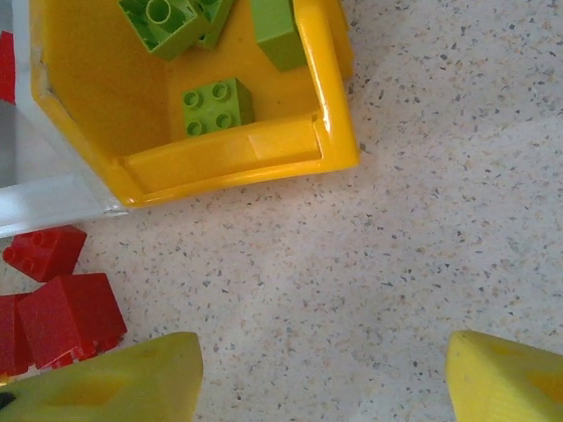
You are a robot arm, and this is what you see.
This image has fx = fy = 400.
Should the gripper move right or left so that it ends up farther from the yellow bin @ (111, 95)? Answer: right
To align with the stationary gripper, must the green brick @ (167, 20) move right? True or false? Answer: True.
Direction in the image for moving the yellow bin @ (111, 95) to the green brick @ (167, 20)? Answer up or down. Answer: up
